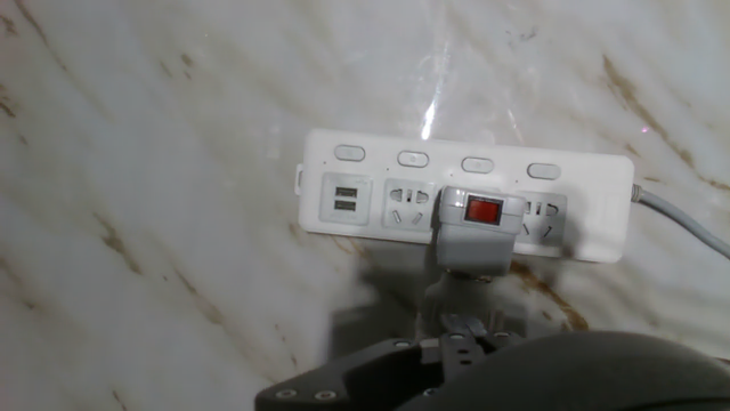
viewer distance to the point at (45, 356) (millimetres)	385
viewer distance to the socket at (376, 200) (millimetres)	334
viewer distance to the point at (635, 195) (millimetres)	349
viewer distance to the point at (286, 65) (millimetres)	366
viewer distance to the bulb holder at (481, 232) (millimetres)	273
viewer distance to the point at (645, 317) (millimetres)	362
